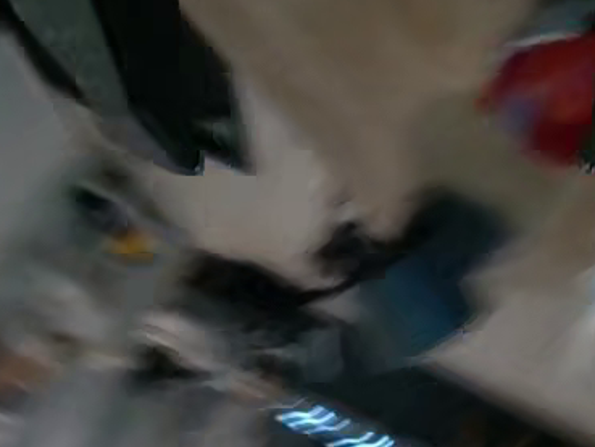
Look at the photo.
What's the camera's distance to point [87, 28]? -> 7.5 centimeters
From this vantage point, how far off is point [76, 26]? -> 7.5 centimeters
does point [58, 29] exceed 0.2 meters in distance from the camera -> No
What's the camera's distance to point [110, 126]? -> 8.8 centimeters
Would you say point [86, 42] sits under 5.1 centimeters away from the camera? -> No
